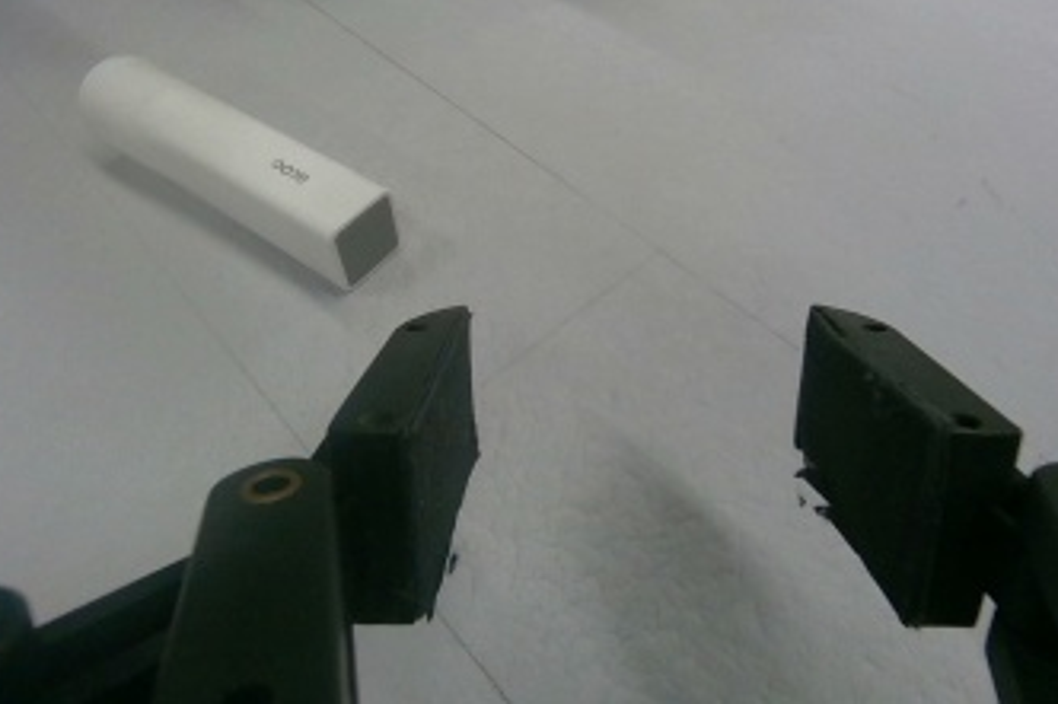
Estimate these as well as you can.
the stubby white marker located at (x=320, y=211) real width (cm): 2.2
